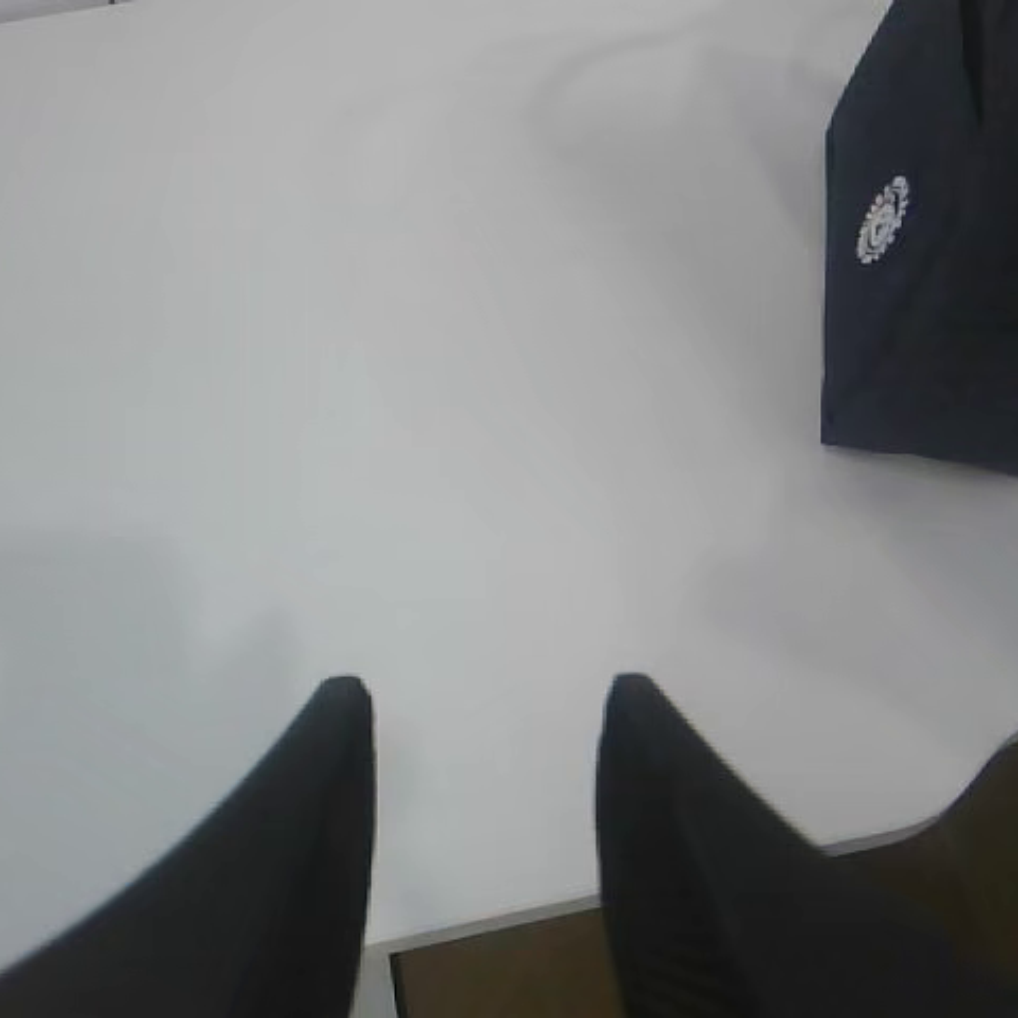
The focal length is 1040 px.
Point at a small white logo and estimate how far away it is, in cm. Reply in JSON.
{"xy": [883, 221], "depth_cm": 38.9}
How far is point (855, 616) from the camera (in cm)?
37.6
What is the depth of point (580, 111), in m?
0.59
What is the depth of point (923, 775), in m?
0.34
